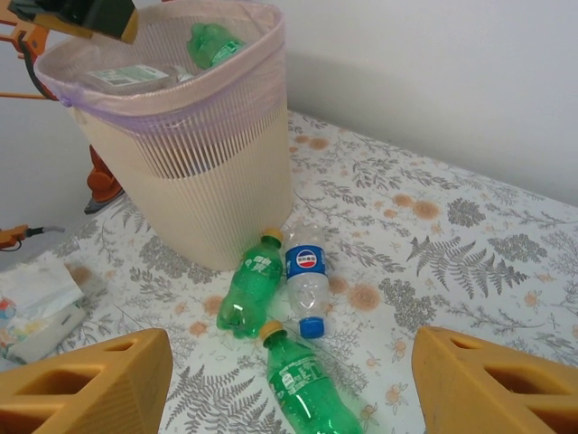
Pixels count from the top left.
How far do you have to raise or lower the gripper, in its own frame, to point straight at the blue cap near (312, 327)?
Down by 0.242 metres.
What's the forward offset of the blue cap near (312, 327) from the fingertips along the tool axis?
Roughly 0.260 metres.
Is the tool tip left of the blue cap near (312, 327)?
Yes
